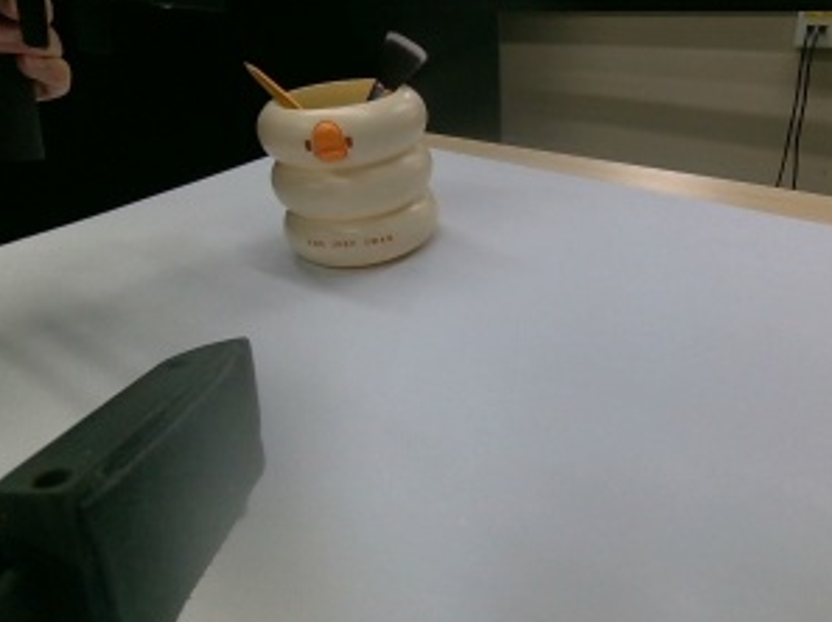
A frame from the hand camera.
Width of the cup please. [mm]
Probably around 95 millimeters.
depth of the cup
[mm]
Estimated at 334 millimeters.
At what distance from the camera does the brush @ (404,57) appear? [mm]
Looks like 366 millimeters.
